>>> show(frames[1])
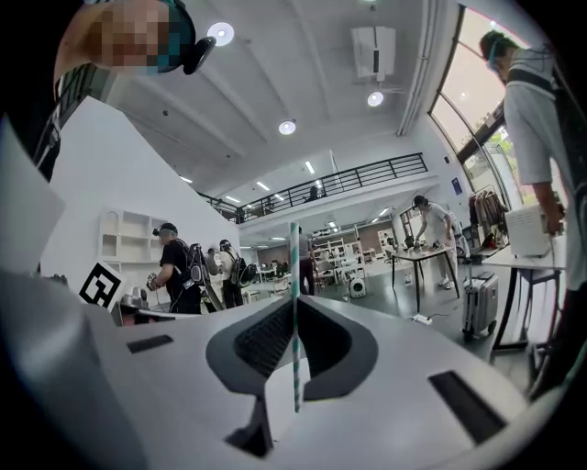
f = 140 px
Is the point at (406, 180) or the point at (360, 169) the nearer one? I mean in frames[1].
The point at (406, 180).
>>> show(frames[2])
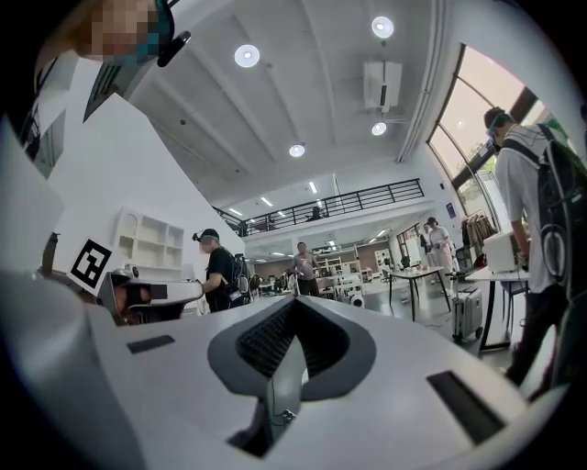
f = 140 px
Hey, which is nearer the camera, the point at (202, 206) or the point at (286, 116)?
The point at (202, 206).
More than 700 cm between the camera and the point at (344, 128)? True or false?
False.
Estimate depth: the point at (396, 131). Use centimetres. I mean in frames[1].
419 cm.
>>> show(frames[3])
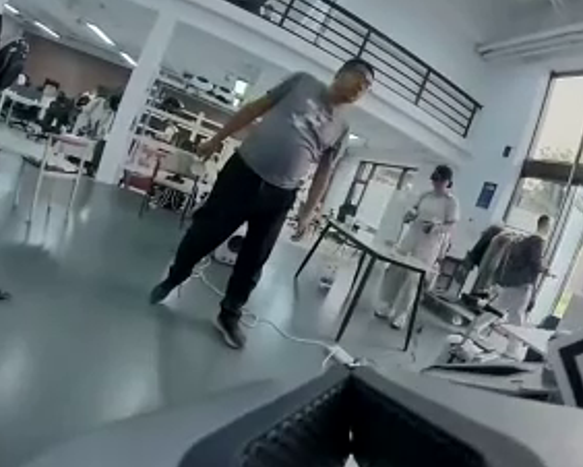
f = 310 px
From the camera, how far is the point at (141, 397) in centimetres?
124 cm.
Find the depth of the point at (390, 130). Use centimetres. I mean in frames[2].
445 cm.
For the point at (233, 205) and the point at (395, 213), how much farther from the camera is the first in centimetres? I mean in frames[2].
343 cm.
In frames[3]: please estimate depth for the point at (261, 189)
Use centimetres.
176 cm.
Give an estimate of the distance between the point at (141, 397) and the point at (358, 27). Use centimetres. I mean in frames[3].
583 cm.
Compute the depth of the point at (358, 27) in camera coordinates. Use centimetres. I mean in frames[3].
474 cm.
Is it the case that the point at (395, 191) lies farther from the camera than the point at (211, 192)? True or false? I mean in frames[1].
False.
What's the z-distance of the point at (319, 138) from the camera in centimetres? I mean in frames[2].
546 cm.
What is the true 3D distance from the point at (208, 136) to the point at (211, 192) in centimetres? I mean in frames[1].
372 cm.
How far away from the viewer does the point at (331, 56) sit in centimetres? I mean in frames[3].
430 cm.
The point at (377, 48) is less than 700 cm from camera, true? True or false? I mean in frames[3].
True.
